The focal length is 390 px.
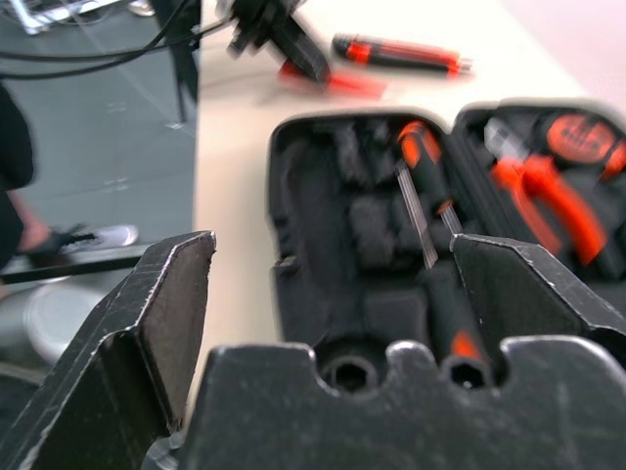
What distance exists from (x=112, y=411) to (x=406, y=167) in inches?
10.50

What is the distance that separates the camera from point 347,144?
300mm

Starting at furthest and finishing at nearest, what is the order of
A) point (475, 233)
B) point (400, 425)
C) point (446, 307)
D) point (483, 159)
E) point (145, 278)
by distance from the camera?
point (483, 159) → point (475, 233) → point (446, 307) → point (145, 278) → point (400, 425)

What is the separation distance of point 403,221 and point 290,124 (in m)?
0.12

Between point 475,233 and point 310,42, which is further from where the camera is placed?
point 310,42

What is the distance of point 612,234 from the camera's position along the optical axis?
0.821 feet

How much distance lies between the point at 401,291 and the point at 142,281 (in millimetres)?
182

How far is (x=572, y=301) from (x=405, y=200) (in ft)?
0.70

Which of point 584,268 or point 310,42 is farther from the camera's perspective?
point 310,42

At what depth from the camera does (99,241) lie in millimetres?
1082

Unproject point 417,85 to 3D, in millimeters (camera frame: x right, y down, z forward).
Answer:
(107, -147, 393)

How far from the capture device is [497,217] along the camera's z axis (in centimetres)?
25.3

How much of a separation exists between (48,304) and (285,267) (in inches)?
10.55

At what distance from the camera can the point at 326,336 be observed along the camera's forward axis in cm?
21.0

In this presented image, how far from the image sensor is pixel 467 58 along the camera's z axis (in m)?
0.43

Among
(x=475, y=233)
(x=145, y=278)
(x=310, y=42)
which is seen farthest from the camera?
(x=310, y=42)

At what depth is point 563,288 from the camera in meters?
0.07

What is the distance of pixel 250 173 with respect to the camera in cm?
31.1

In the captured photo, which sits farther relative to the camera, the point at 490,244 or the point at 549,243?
the point at 549,243

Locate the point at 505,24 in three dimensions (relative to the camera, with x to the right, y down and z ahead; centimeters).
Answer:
(24.0, -25.6, 48.2)

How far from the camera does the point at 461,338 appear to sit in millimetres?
204

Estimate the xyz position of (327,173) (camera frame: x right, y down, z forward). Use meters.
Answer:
(0.012, -0.045, 0.301)

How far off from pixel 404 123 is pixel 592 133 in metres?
0.15
